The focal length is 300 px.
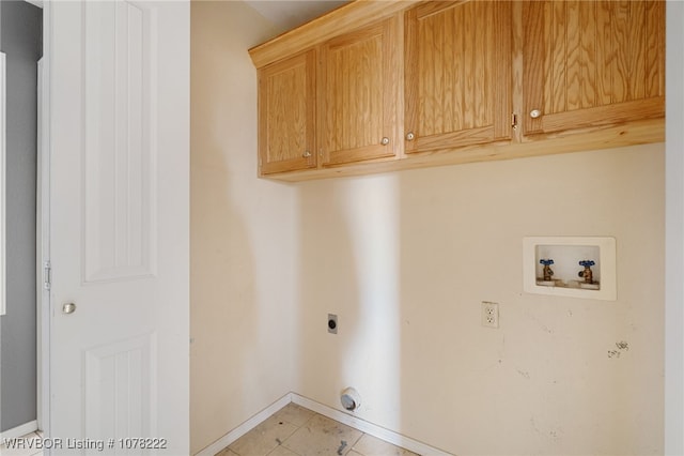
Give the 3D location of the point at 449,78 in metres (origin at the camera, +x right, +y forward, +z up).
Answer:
(0.44, 1.23, 0.61)

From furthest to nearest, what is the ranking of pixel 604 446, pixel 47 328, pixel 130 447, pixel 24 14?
pixel 24 14 > pixel 604 446 > pixel 130 447 > pixel 47 328

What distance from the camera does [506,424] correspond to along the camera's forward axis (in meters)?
1.39

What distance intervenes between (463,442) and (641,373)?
828 millimetres

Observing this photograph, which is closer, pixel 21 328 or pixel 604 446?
pixel 604 446

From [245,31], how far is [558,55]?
161 cm

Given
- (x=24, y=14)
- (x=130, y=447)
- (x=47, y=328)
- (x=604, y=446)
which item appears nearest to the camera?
(x=47, y=328)

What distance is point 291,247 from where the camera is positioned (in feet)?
6.86

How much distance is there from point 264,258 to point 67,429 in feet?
3.80

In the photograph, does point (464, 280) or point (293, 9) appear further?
point (293, 9)

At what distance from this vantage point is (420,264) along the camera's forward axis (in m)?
1.61

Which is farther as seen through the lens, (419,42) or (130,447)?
(419,42)

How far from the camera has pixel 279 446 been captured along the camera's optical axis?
5.43 ft

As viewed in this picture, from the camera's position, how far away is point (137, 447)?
3.24 ft

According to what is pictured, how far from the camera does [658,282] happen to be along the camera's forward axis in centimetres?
110

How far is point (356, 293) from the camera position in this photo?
182 cm

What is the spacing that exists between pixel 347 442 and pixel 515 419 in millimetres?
889

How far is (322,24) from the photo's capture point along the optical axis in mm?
1502

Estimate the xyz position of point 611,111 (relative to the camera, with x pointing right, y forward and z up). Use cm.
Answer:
(87, 96, 37)

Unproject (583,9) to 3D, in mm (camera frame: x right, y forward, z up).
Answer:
(803, 998, 728)

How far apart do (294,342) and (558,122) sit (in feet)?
6.25

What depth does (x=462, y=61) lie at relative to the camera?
120 cm

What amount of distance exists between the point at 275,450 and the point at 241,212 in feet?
4.35
